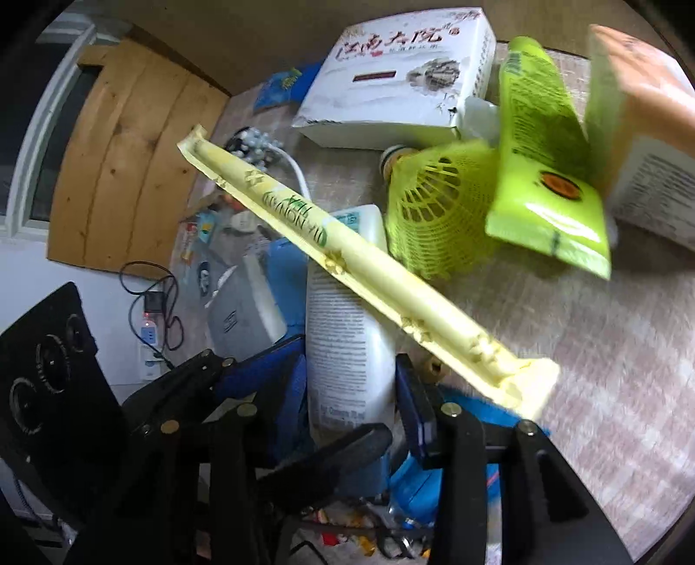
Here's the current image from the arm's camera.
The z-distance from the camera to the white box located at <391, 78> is 11.6 cm.
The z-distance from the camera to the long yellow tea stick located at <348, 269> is 9.5 cm.
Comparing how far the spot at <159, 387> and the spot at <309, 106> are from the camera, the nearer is the spot at <159, 387>.
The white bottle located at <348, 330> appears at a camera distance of 10.4 cm.
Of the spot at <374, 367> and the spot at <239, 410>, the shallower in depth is the spot at <239, 410>.
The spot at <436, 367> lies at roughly 12.6 cm from the camera.
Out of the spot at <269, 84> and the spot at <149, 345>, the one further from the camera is the spot at <149, 345>.
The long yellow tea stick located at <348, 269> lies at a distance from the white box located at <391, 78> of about 11.8 cm.
